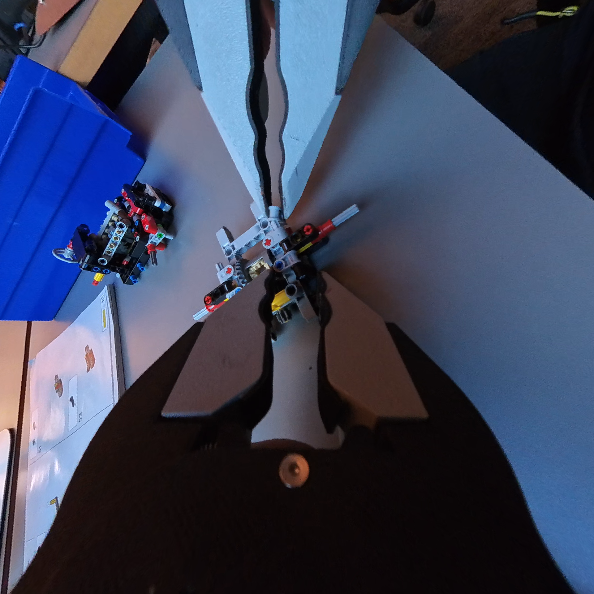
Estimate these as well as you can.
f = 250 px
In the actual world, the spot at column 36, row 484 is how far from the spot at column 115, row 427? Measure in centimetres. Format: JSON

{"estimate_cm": 36.4}

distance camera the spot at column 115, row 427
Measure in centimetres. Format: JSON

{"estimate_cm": 6.1}

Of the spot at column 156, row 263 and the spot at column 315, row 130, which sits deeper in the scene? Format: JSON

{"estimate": "spot at column 156, row 263"}

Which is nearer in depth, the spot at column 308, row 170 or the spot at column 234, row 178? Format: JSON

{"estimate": "spot at column 308, row 170"}

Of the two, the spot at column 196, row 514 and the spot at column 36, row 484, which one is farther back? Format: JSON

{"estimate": "spot at column 36, row 484"}

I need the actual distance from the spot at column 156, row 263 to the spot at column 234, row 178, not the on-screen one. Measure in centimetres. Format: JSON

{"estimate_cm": 10.4}

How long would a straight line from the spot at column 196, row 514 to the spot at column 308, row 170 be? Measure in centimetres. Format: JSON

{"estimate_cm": 13.9}

